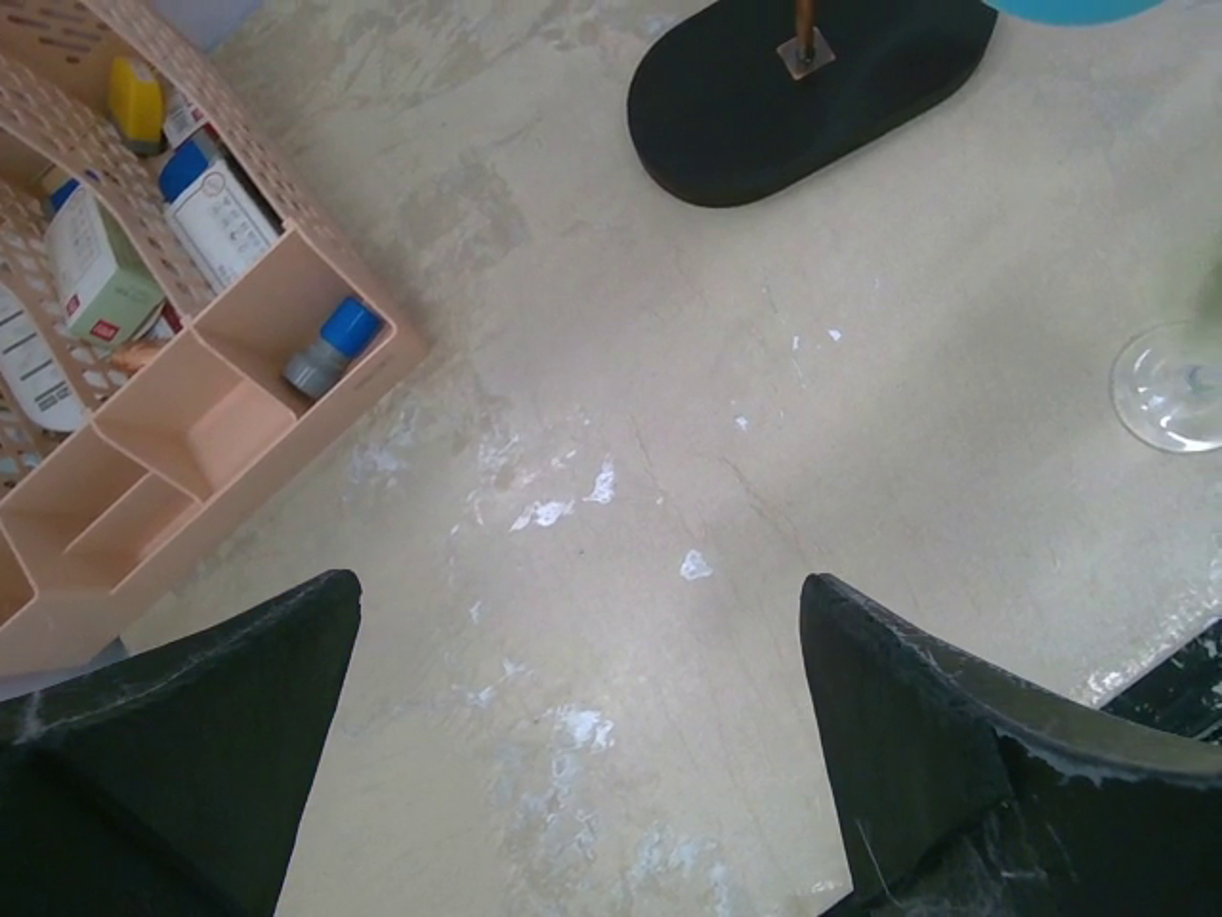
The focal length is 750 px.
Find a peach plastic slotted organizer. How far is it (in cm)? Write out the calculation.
Pixel: (111, 511)
Endpoints: (42, 337), (419, 337)
Apparent size = 419 − 42 = 377 px
Actual size ≈ 22.4 cm
Distance = focal length × actual size ÷ apparent size = 750 × 22.4 ÷ 377 = 44.6 cm
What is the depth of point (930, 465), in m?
0.399
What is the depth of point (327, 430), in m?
0.468
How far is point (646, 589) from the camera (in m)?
0.424
